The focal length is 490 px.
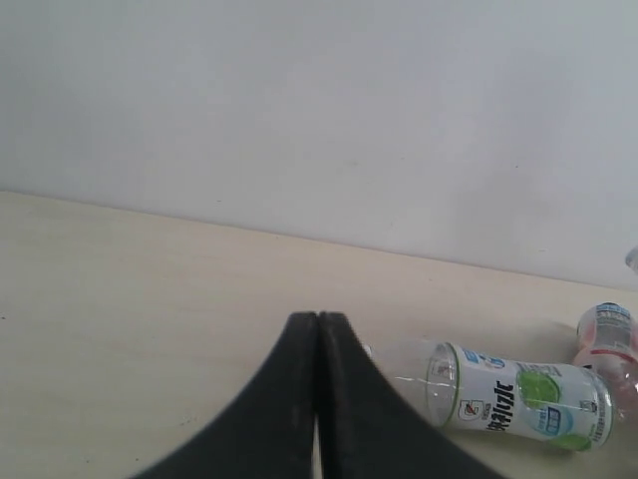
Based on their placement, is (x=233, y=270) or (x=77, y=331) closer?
(x=77, y=331)

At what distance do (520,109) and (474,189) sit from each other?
12.1 centimetres

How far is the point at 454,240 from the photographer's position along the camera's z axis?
0.73 metres

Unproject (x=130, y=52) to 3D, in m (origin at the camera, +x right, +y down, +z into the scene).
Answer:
(-0.222, -0.195, 0.587)

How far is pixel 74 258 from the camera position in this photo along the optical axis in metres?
0.54

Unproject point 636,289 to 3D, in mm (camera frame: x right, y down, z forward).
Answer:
(506, 115, 786)

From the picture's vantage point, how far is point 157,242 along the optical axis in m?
0.61

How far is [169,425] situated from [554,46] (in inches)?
23.25

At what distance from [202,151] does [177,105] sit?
66mm

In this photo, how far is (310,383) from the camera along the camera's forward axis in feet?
0.29

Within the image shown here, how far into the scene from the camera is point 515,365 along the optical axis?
1.316 ft

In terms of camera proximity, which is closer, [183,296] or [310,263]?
[183,296]

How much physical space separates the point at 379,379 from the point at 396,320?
490 mm

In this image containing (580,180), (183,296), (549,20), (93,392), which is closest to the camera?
(93,392)

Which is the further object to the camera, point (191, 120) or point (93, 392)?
point (191, 120)

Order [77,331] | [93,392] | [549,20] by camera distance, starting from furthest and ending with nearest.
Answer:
[549,20] → [77,331] → [93,392]

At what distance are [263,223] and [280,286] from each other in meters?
0.15

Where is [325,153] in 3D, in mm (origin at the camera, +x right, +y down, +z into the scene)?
(11, -86, 658)

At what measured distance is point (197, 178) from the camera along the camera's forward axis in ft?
2.19

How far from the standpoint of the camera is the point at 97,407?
36.4cm

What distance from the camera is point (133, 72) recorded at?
1.961 feet

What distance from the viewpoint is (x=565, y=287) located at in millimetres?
754
